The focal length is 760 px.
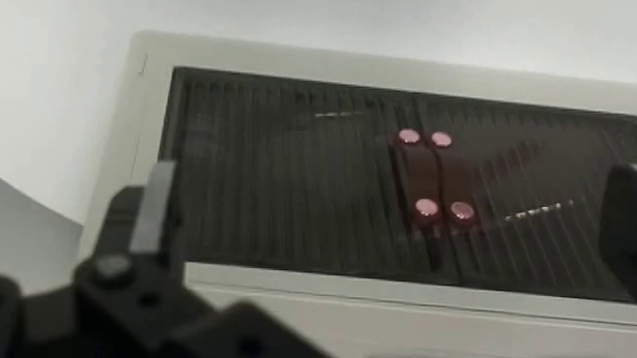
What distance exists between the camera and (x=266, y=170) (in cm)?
53.9

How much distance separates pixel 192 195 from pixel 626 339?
27.6cm

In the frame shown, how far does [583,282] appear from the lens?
1.629 ft

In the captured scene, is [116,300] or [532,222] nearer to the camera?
[116,300]

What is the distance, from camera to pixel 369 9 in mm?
638

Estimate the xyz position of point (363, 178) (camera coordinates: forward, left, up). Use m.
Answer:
(0.547, -0.031, 0.001)

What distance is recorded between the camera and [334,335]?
44.0 cm

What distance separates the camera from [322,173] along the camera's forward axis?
0.545 m

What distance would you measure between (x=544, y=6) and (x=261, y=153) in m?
0.275

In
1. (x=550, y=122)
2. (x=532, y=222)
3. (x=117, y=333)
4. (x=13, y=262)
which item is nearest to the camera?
(x=117, y=333)

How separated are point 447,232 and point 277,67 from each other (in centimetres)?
20.8

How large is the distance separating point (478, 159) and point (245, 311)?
49.5cm

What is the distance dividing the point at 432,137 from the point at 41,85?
0.359 m

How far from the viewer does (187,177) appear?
0.521 meters

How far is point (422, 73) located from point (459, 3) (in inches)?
2.62

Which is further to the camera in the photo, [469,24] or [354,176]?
[469,24]

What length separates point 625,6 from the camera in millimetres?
642

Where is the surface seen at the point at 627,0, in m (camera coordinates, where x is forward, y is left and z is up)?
(0.637, -0.251, 0.147)

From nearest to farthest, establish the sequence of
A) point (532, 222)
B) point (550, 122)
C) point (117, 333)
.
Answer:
point (117, 333)
point (532, 222)
point (550, 122)

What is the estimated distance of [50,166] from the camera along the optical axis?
748 mm

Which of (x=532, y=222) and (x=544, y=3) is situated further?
(x=544, y=3)

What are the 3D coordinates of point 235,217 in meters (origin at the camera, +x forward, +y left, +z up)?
(0.501, 0.055, -0.025)

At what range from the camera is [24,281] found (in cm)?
82.6
